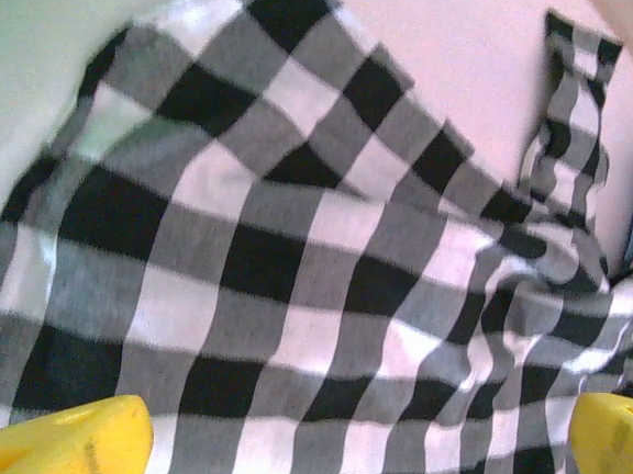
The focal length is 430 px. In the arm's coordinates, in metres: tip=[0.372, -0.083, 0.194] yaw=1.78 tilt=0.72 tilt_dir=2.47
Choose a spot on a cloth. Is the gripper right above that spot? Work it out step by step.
Cloth: at (253, 243)
Where the gripper would land: (191, 321)
Gap right in the picture ≈ 0.034 m
Gap up in the picture ≈ 0.041 m
Picture right, in the arm's axes = (cos(yaw), sin(yaw)) = (cos(1.78), sin(1.78)) = (-0.208, 0.978)
Picture up, in the arm's axes = (-sin(yaw), cos(yaw)) = (-0.978, -0.208)
Move = gap right × picture right + gap up × picture up = 0.034 × (-0.208, 0.978) + 0.041 × (-0.978, -0.208) = (-0.047, 0.025) m
Target = tip + move = (0.372, -0.083) + (-0.047, 0.025) = (0.325, -0.058) m
Length of the move = √((-0.047)² + 0.025²) = 0.053 m
Lined up (within 0.02 m)? 0.053 ≥ 0.02, so no
